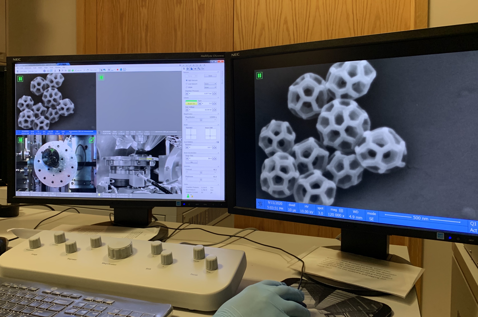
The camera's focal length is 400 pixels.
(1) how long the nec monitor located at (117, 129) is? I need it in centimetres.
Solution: 51.3
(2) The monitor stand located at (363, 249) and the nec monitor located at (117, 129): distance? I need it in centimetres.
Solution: 62.2
